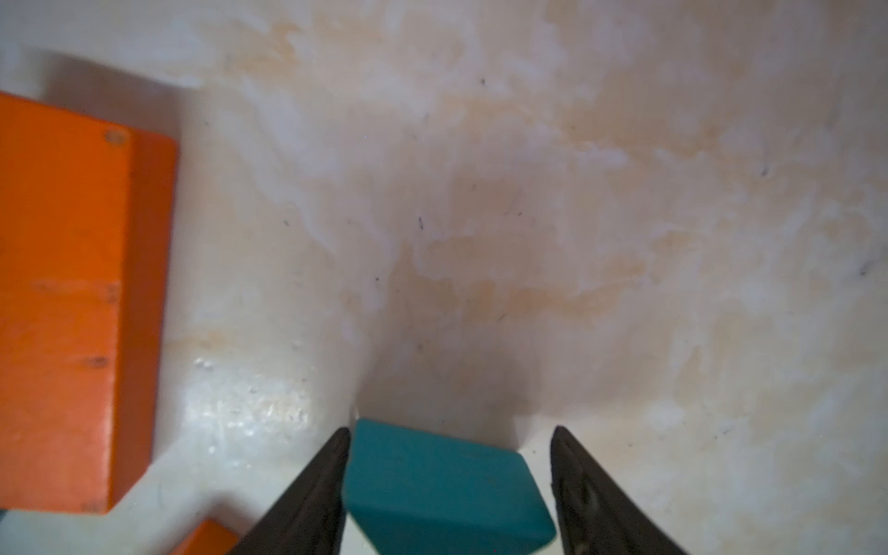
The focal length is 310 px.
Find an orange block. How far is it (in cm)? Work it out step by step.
Pixel: (88, 174)
Edges: (88, 118), (88, 512)
Size in pixels = 512 - 118 = 394 px
Physical size ~ 9.0 cm
Distance from the camera = focal length * physical size / size in pixels = 310 * 9.0 / 394 = 7.1 cm
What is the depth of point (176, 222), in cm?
8.1
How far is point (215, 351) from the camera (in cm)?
8.9
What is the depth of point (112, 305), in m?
0.072
